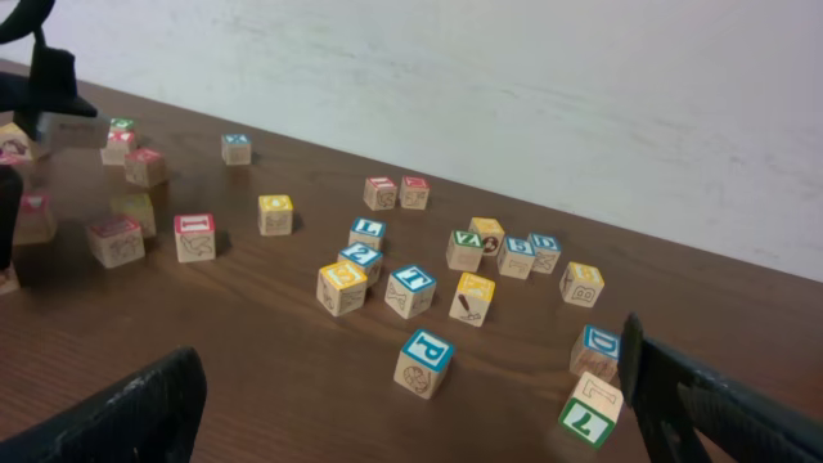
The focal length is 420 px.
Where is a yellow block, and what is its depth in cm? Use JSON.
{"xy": [479, 287], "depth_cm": 36.2}
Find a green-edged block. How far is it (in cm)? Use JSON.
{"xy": [584, 422], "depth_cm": 28.4}
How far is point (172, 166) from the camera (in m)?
0.502
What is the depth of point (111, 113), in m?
0.597
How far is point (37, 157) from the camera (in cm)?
45.6
